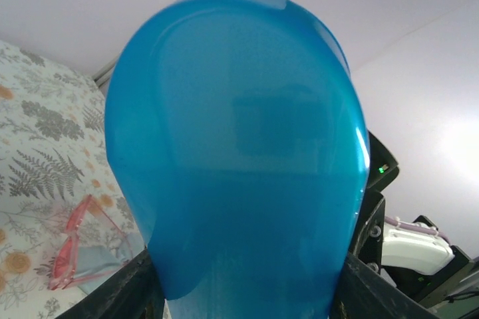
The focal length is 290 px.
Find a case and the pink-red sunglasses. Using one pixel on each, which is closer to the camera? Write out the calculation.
Case: at (235, 153), depth ≈ 7.2 cm
Pink-red sunglasses: at (75, 246), depth ≈ 41.6 cm
Depths: 7.2 < 41.6
Closer to the camera: case
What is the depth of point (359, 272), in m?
0.07
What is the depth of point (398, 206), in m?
0.76
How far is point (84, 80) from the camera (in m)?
0.77
